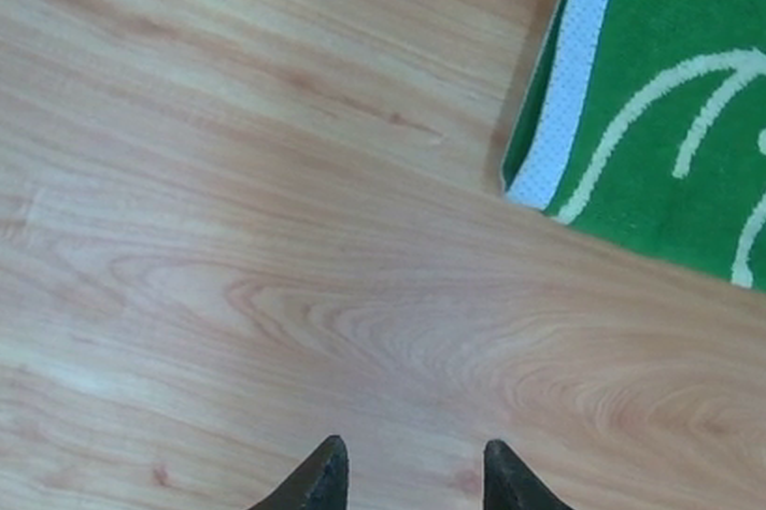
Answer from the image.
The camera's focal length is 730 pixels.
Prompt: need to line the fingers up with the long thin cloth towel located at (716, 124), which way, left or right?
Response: Right

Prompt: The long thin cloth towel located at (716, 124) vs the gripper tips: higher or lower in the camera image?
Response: Higher

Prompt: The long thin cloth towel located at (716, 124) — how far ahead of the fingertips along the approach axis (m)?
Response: 0.192 m

